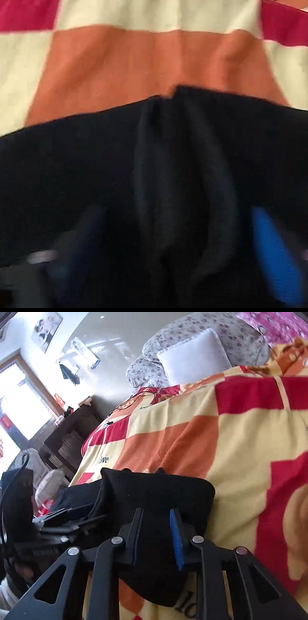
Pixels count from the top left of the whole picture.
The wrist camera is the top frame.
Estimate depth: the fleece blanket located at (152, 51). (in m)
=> 0.220 m.
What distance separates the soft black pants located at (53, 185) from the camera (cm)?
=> 12.7 cm.
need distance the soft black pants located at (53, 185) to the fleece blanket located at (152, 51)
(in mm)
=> 159 mm.
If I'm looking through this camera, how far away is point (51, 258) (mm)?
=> 72 mm.
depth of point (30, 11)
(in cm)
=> 21.1 cm.
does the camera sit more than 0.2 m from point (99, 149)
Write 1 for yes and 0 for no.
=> 0
